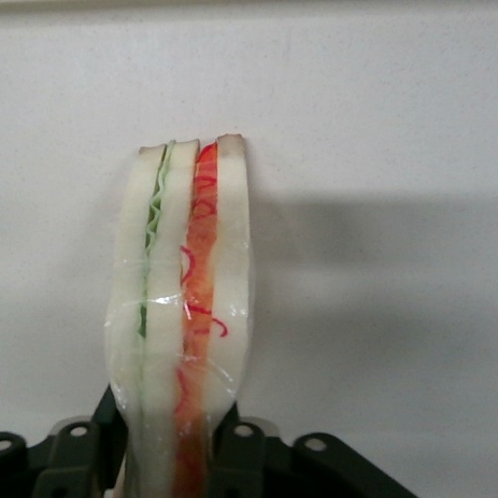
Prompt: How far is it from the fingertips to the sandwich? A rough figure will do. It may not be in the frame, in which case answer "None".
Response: about 5 cm

